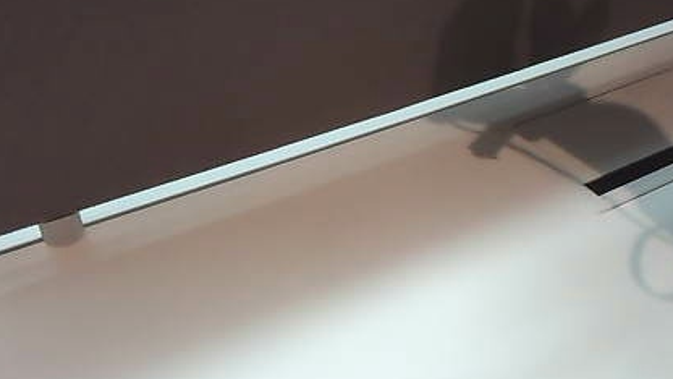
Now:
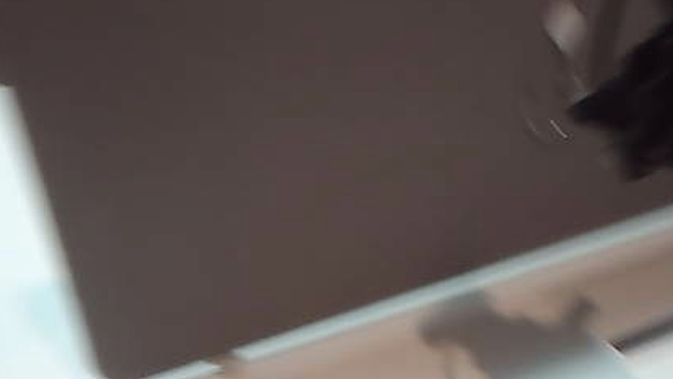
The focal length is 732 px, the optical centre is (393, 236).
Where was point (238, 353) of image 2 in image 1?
[82, 217]
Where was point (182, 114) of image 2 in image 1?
out of view
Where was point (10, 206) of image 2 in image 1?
out of view
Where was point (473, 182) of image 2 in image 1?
out of view
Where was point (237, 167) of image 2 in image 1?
out of view
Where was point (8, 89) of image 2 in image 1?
out of view
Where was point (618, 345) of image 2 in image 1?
[594, 191]
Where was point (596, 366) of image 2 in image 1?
[567, 218]
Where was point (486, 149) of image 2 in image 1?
out of view
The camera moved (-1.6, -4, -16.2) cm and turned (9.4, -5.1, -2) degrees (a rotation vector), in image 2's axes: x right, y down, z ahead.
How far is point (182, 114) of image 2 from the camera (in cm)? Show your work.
Match in image 1: out of view, so can't triangulate
Estimated depth ≈ 47.5 cm
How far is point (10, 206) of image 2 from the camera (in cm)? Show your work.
Match in image 1: out of view, so can't triangulate
Estimated depth ≈ 81.6 cm
